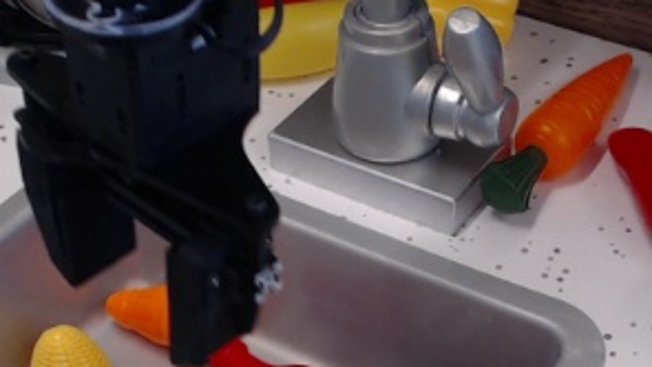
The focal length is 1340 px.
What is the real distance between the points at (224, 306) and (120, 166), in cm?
5.2
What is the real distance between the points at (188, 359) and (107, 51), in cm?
9.4
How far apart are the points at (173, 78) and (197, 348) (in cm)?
7.9
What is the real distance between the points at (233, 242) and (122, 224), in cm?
7.7
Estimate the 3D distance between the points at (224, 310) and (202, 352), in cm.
1.5
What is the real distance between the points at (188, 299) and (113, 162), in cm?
4.2
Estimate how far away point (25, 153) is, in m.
0.386
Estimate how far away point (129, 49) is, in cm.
32.9
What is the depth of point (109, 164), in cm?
35.9
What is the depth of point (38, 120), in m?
0.388
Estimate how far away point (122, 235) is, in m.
0.424
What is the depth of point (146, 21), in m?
0.324
